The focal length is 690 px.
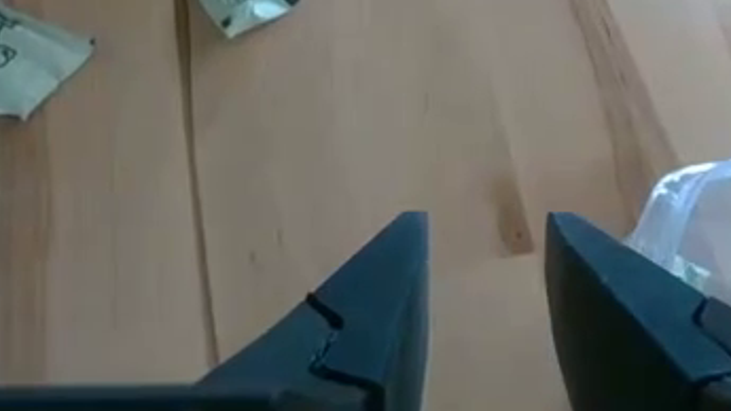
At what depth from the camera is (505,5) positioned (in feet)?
0.68

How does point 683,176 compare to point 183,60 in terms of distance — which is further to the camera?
point 183,60

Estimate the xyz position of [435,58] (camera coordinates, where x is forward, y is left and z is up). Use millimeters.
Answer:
(199, -21, 43)

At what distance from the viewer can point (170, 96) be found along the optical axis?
7.25 inches

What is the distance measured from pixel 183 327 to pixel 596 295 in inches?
4.46

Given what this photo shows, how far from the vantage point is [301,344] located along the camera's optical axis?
6.8cm

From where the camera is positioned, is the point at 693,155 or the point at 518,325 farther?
the point at 693,155

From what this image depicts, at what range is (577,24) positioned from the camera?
0.21 meters

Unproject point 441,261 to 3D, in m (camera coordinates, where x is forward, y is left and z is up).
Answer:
(0.184, -0.020, -0.015)

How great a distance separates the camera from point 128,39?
18.6 cm

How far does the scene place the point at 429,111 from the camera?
195 mm

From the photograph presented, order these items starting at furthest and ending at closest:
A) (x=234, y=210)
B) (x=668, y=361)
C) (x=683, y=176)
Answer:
(x=234, y=210) > (x=683, y=176) > (x=668, y=361)

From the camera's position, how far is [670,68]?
211 mm

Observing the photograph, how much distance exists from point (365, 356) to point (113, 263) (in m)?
0.12

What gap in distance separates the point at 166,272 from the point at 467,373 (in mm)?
78

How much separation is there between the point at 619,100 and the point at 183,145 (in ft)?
0.42

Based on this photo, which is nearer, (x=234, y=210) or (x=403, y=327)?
(x=403, y=327)

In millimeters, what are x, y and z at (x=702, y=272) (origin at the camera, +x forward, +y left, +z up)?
(189, -95, -19)

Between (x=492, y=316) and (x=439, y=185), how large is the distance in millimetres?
38

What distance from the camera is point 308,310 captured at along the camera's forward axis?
75 millimetres

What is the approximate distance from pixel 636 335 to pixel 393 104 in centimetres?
13.0

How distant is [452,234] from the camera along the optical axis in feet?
0.61

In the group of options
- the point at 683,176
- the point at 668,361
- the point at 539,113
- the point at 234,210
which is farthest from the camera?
the point at 539,113
